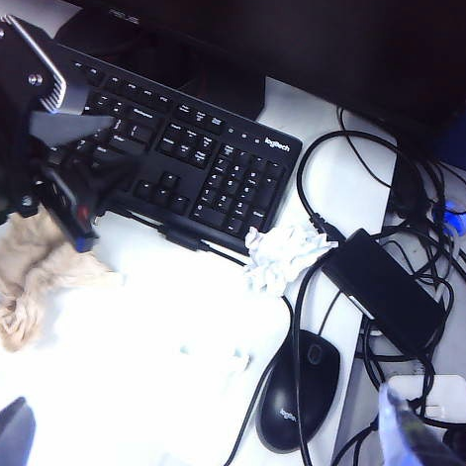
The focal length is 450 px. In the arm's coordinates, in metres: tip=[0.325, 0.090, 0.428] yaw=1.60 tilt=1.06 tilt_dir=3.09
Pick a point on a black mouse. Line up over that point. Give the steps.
Black mouse: at (277, 426)
Where the gripper would land: (184, 456)
Error right in the picture ≈ 0.077 m
Error up in the picture ≈ 0.024 m
Picture right, in the arm's axes = (cos(yaw), sin(yaw)) = (cos(1.60), sin(1.60)) = (-0.029, 1.000)
Picture up, in the arm's axes = (-sin(yaw), cos(yaw)) = (-1.000, -0.029)
Move = error right × picture right + error up × picture up = 0.077 × (-0.029, 1.000) + 0.024 × (-1.000, -0.029) = (-0.026, 0.076) m
New position = tip + move = (0.325, 0.090) + (-0.026, 0.076) = (0.299, 0.166) m
Length of the move = √((-0.026)² + 0.076²) = 0.080 m
Lined up to begin with (within 0.02 m)? 0.080 ≥ 0.02, so no
